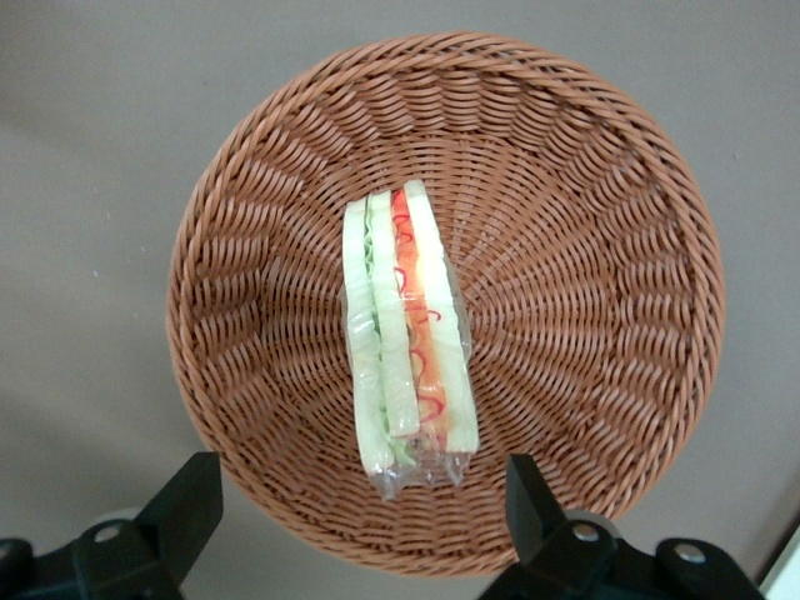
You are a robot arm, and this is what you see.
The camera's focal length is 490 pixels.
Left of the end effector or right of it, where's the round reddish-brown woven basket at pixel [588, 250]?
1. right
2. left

1

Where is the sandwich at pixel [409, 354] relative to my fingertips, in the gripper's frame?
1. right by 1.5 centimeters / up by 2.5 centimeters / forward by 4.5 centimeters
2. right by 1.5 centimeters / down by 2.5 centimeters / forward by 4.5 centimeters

1

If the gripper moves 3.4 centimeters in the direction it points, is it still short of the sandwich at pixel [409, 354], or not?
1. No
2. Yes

2

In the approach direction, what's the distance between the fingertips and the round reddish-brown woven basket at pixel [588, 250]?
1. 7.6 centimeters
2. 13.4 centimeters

2

